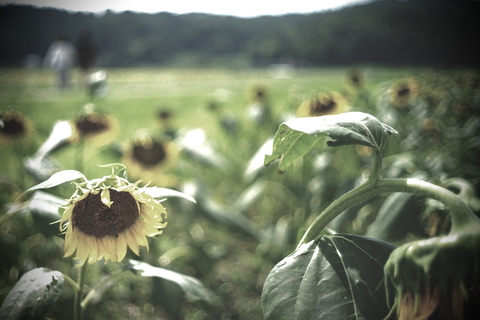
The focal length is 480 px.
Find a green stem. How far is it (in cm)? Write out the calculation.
Position in the image: (376, 168)
Opposite edges: (372, 186), (378, 150)
Size in the image = sqrt((378 - 372)**2 + (186 - 150)**2) = 36 px
Actual size ~ 5.2 cm
Distance from the camera = focal length * actual size / size in the image = 480 * 5.2 / 36 = 69.3 cm
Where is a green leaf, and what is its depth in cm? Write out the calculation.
Position in the image: (330, 127)
Opposite edges: (265, 155), (392, 128)
Size in the image = sqrt((392 - 265)**2 + (155 - 128)**2) = 130 px
Actual size ~ 18.4 cm
Distance from the camera = focal length * actual size / size in the image = 480 * 18.4 / 130 = 67.9 cm
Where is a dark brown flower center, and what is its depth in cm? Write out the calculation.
Position in the image: (105, 215)
Opposite edges: (71, 219), (138, 208)
Size in the image = sqrt((138 - 71)**2 + (219 - 208)**2) = 68 px
Actual size ~ 10.9 cm
Distance from the camera = focal length * actual size / size in the image = 480 * 10.9 / 68 = 76.9 cm
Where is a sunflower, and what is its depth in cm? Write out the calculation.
Position in the image: (110, 219)
Opposite edges: (61, 231), (162, 205)
Size in the image = sqrt((162 - 61)**2 + (231 - 205)**2) = 104 px
Actual size ~ 17.0 cm
Distance from the camera = focal length * actual size / size in the image = 480 * 17.0 / 104 = 78.5 cm
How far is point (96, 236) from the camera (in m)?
0.798
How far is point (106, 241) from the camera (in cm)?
81.3
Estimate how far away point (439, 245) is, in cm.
54.9
